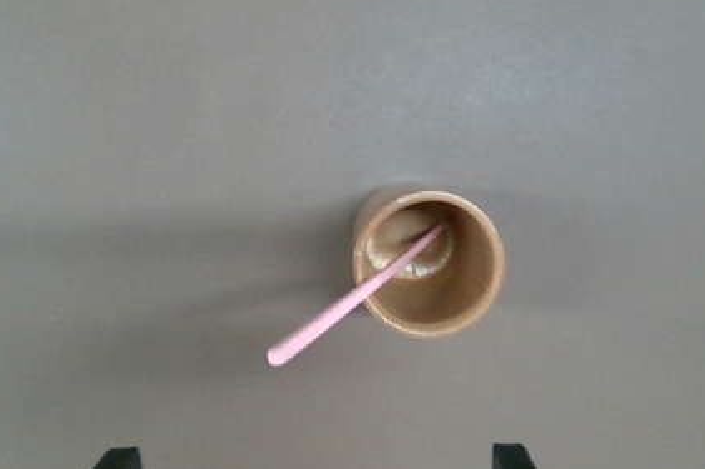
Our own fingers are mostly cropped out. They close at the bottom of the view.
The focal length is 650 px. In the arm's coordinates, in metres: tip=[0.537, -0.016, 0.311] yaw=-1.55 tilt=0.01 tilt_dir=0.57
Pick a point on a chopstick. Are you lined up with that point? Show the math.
Chopstick: at (346, 301)
Where the gripper would land: (336, 322)
Offset right in the picture ≈ 0.005 m
Offset up in the picture ≈ 0.007 m
Picture right, in the arm's axes = (cos(yaw), sin(yaw)) = (cos(-1.55), sin(-1.55)) = (0.021, -1.000)
Picture up, in the arm's axes = (-sin(yaw), cos(yaw)) = (1.000, 0.021)
Move = offset right × picture right + offset up × picture up = 0.005 × (0.021, -1.000) + 0.007 × (1.000, 0.021) = (0.007, -0.005) m
New position = tip + move = (0.537, -0.016) + (0.007, -0.005) = (0.544, -0.021) m
Length of the move = √(0.007² + (-0.005)²) = 0.009 m
Lined up (within 0.02 m)? 0.009 < 0.02, so yes
